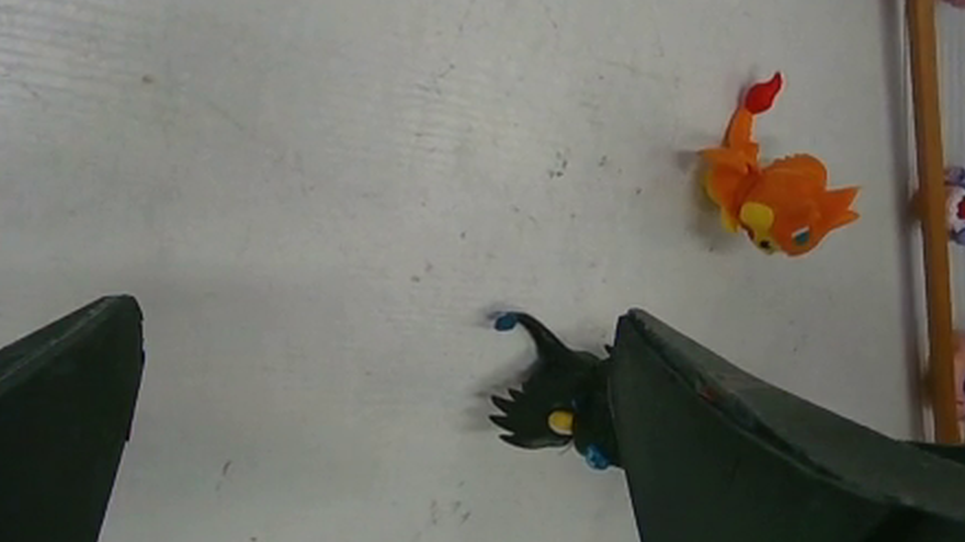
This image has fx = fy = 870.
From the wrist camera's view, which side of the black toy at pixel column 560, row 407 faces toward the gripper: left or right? left
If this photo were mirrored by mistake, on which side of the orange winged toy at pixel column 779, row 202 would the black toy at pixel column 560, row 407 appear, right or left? right
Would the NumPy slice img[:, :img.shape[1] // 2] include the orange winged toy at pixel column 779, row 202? no
